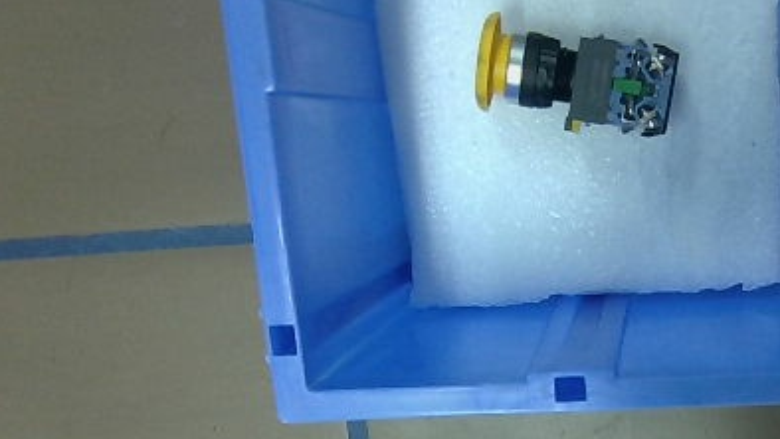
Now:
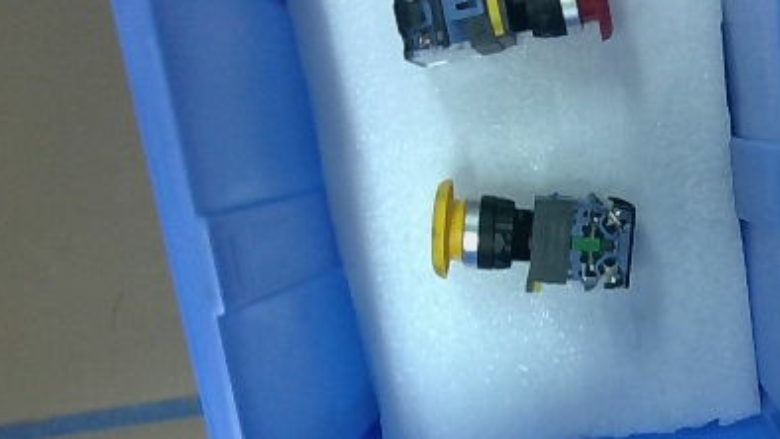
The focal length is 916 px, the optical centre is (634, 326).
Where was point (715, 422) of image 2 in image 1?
[739, 286]
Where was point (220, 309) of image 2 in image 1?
[270, 86]
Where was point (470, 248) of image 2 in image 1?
[513, 81]
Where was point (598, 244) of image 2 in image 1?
[639, 87]
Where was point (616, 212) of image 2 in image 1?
[660, 57]
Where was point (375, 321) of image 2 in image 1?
[414, 155]
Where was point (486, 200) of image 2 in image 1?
[532, 36]
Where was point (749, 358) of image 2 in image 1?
[777, 225]
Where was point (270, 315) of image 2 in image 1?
[316, 115]
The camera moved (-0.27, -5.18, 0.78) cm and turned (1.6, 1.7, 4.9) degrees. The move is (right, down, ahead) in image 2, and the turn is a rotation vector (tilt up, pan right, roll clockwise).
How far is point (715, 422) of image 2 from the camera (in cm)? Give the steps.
Match in image 1: (739, 286)
Lens distortion: small
Corrected for the turn = (739, 286) rotated by (-1.6, -1.7, -4.9) degrees = (709, 304)
Shift in y = 304 - 422 = -118 px
Pixels from centre = 304 - 326 = -22 px
Depth = (focal length * move down - pixels from centre * move ahead) / shift = (916 * (-5.18) - (-22) * 0.78) / (-118) = (-4744.88 - (-17.16)) / (-118) = -4727.72 / (-118) = 40.1 cm
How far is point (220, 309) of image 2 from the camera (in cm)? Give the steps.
Match in image 1: (270, 86)
Lens distortion: small
Corrected for the turn = (270, 86) rotated by (-1.6, -1.7, -4.9) degrees = (222, 143)
Shift in y = 143 - 309 = -166 px
Pixels from centre = 143 - 326 = -183 px
Depth = (focal length * move down - pixels from centre * move ahead) / shift = (916 * (-5.18) - (-183) * 0.78) / (-166) = (-4744.88 - (-142.74)) / (-166) = -4602.14 / (-166) = 27.7 cm
